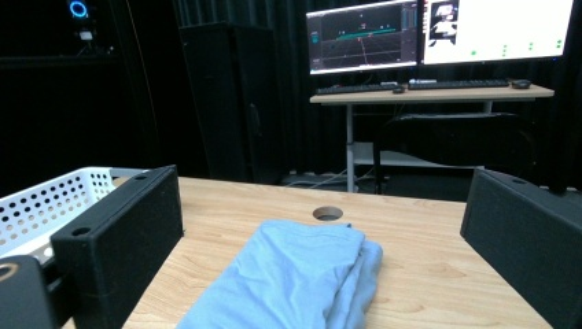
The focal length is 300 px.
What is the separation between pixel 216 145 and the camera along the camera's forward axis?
6.010ft

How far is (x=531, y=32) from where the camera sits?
1.388m

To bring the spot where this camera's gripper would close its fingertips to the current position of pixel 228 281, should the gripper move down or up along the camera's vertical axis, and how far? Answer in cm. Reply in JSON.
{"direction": "down", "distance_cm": 11.2}

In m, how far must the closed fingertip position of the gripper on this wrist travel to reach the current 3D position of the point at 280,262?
0.238

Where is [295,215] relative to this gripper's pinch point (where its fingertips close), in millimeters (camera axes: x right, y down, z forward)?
(0, 79, 383)

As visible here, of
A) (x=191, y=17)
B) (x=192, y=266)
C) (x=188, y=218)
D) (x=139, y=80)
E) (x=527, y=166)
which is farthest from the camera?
(x=191, y=17)

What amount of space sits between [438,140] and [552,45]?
3.546 ft

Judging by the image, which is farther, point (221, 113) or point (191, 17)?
point (191, 17)

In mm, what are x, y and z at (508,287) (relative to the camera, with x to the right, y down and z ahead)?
(232, 131, 314)

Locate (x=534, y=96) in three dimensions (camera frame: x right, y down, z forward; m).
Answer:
(0.974, -0.270, 1.181)

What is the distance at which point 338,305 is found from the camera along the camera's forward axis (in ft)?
0.870

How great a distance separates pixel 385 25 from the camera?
64.57 inches

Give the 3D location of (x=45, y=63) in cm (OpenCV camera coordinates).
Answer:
(-93.4, -38.4, 113.0)

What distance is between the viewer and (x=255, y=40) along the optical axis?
1825mm

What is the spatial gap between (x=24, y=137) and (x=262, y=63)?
4.250 ft

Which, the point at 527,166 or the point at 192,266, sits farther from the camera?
the point at 527,166

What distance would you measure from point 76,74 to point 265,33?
1.158 meters

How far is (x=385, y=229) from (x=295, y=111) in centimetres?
191.8

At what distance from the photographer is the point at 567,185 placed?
74.08 inches

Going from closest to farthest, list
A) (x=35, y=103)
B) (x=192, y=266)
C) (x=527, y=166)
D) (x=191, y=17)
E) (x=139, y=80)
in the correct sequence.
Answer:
(x=192, y=266), (x=527, y=166), (x=35, y=103), (x=139, y=80), (x=191, y=17)

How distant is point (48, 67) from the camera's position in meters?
1.146

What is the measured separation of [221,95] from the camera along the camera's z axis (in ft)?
5.641

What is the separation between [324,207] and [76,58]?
130.0 centimetres

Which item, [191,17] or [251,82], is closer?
[251,82]

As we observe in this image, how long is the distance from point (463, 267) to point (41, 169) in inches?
55.89

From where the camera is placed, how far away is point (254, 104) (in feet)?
5.962

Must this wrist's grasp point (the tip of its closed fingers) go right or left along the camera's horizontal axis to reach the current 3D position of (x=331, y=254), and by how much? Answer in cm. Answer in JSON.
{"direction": "right", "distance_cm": 3.6}
